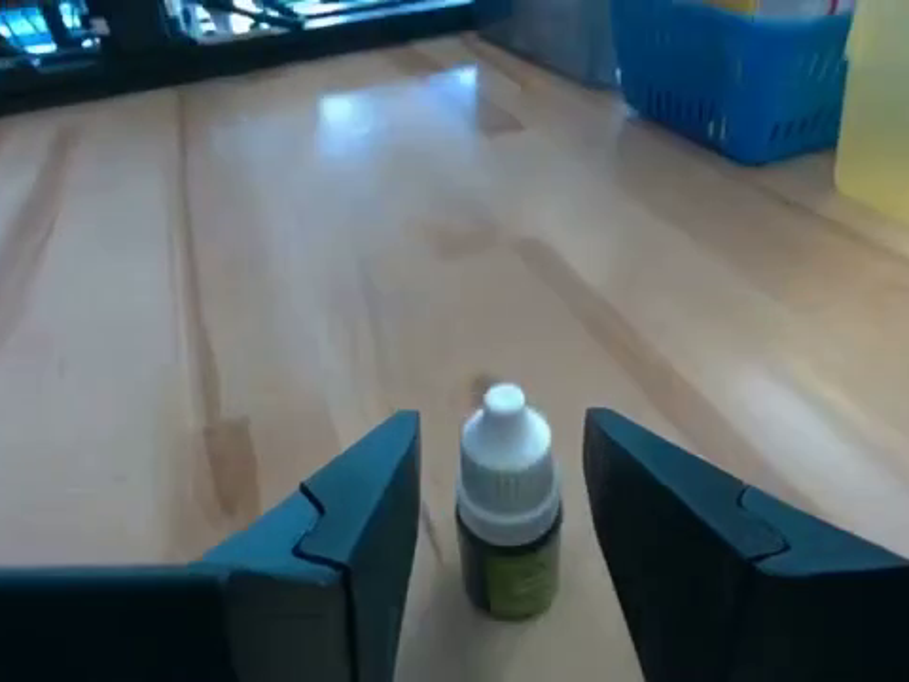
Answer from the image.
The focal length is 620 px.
how far to the small white-capped bottle from the fingertips
Use cm.
about 1.5cm
